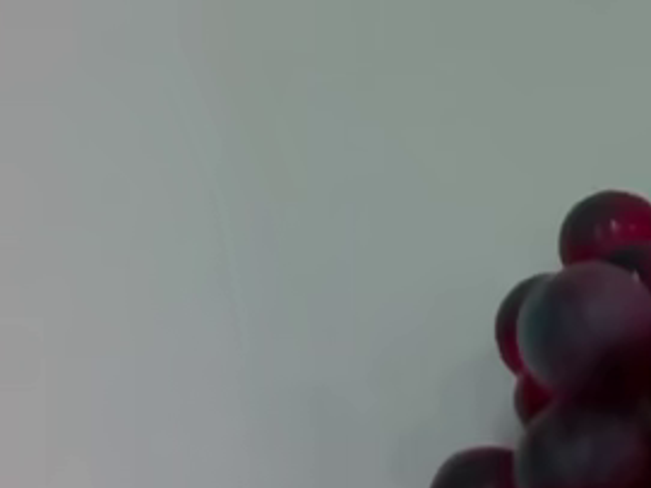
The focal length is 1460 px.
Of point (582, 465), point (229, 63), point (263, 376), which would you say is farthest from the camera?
point (229, 63)

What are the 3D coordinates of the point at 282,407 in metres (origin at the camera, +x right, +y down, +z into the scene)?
(-0.009, 0.033, 0.296)

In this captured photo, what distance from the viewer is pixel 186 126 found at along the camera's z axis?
361 millimetres

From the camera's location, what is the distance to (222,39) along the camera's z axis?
0.384 m

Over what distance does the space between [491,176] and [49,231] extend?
0.335 feet

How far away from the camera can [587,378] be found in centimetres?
21.0

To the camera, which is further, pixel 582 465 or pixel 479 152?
pixel 479 152

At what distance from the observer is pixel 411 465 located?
28.1 centimetres

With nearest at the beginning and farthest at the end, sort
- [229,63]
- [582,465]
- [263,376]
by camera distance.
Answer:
[582,465], [263,376], [229,63]

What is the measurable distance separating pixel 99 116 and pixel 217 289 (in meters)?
0.072

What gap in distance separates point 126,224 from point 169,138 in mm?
29

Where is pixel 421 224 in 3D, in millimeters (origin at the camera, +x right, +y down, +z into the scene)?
(21, -4, 326)

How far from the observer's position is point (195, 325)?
0.315m

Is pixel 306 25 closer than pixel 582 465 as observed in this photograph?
No

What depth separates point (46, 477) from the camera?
11.57 inches

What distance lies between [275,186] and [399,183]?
0.097ft

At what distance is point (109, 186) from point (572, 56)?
0.117 meters

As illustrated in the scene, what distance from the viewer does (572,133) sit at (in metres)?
0.338

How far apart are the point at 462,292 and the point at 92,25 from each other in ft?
0.472

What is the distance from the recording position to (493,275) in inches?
12.25

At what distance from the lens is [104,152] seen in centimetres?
36.0

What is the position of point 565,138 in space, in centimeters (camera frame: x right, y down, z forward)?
(5.6, -2.5, 33.7)
